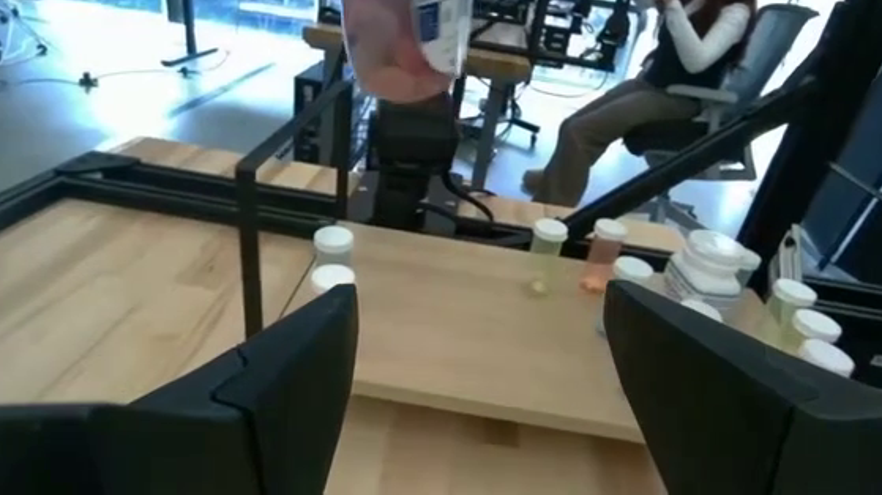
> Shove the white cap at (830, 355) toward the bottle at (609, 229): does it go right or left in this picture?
left
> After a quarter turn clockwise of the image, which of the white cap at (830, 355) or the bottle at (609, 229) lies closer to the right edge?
the bottle
